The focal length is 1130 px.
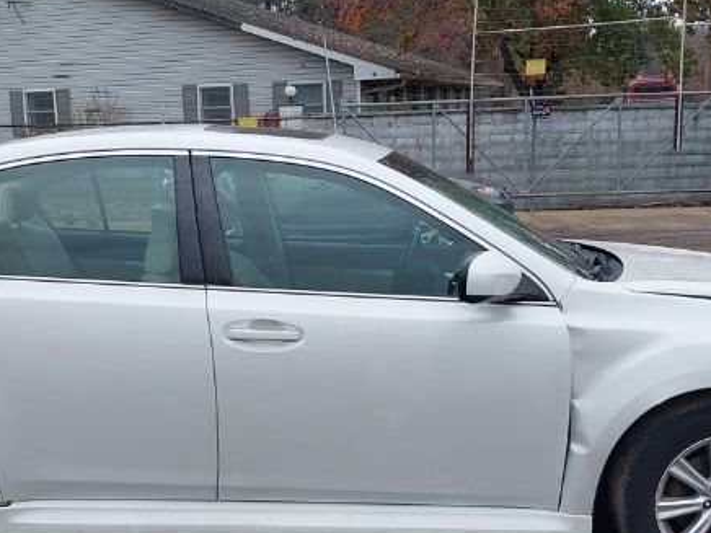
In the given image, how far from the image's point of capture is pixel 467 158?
2112 cm

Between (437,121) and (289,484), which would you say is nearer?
(289,484)

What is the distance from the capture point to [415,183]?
422cm

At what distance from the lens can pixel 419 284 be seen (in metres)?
4.05

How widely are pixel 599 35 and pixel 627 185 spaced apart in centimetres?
610

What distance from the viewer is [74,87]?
25711 mm

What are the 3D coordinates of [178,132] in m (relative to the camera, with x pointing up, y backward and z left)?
(0.51, -4.37, 0.68)

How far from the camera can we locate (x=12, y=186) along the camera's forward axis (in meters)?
4.26

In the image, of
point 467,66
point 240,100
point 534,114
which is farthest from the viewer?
point 467,66

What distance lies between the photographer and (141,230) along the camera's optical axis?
4.22 metres

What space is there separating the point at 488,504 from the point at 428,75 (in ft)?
86.3

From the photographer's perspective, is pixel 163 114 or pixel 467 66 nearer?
pixel 163 114

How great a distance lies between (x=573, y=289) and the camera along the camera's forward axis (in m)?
4.01

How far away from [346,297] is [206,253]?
1.78ft

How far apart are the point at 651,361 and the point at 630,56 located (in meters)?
23.7

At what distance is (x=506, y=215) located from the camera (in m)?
4.47

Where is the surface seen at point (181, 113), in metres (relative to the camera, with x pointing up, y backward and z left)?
(3.40, -25.30, 3.88)

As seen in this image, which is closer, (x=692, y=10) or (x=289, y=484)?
(x=289, y=484)

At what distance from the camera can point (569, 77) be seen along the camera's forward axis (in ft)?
93.0

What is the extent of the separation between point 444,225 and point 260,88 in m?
21.6

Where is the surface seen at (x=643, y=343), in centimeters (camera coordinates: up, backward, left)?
(-27, -394, -100)

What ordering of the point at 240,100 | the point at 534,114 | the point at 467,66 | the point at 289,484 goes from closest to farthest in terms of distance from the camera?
1. the point at 289,484
2. the point at 534,114
3. the point at 240,100
4. the point at 467,66

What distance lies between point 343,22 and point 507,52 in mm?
5162
